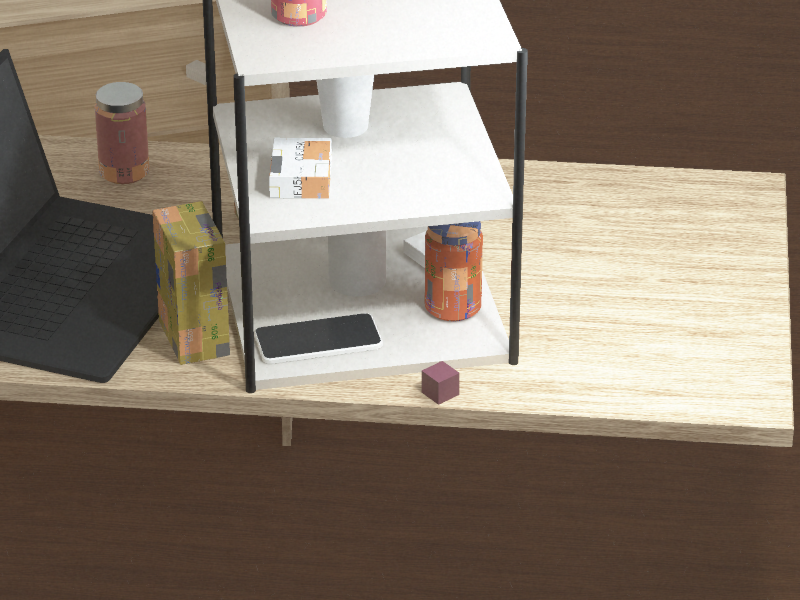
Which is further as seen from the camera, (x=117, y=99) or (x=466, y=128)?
(x=117, y=99)

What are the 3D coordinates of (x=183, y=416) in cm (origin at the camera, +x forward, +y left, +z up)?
(466.8, 37.3, -20.1)

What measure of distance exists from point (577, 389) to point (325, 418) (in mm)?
301

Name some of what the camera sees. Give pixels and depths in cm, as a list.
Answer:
- block (440, 382): 318.1 cm
- box (301, 168): 316.1 cm

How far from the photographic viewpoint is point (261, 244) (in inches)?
136.33

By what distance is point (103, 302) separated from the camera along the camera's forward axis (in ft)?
11.01

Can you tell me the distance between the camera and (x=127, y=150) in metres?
3.58

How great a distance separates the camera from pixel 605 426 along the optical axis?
3185 mm

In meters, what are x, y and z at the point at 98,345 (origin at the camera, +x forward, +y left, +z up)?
(3.278, 0.364, -0.055)

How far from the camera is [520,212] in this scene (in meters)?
3.14

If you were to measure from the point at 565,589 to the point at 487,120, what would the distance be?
4.849ft

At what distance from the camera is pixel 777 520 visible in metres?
4.43

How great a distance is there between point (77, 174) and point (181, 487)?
1.00 metres

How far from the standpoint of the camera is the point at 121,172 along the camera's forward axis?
3.59 metres

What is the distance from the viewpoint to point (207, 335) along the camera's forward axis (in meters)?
3.25

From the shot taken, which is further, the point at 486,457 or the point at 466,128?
the point at 486,457

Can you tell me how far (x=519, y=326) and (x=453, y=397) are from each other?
0.12 meters
